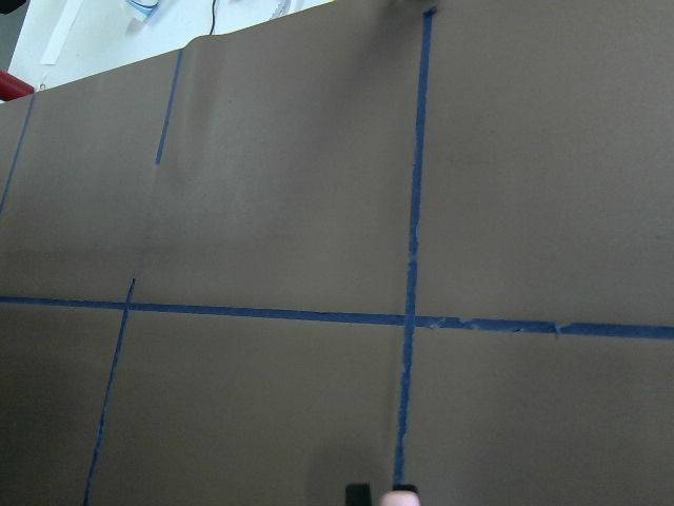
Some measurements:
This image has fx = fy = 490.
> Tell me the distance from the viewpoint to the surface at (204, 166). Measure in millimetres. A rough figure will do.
About 656 millimeters
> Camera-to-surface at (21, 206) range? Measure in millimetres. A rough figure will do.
About 857 millimeters
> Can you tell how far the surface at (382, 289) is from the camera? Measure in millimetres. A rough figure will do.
About 481 millimeters
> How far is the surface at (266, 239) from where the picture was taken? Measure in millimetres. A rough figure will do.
About 569 millimeters
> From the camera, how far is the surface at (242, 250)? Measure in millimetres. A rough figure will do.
About 582 millimeters
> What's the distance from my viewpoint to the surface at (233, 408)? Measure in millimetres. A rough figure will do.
About 527 millimeters
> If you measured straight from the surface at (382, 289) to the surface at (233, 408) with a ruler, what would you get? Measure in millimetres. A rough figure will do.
About 211 millimeters
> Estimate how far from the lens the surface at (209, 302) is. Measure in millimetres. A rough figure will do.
About 586 millimeters
